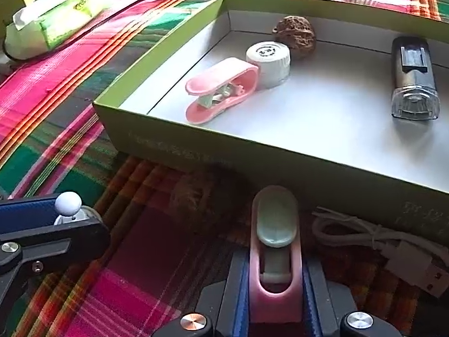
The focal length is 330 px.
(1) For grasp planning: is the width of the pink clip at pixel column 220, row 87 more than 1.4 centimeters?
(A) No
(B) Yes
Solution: B
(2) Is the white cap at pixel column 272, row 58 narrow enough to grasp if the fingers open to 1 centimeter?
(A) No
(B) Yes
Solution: A
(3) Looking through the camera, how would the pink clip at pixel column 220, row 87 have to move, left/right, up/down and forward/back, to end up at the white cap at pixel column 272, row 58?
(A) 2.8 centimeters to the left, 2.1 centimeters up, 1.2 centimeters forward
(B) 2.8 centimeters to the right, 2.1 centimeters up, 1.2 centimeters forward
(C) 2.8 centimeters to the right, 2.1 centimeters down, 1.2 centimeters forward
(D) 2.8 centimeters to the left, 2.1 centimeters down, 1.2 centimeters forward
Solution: B
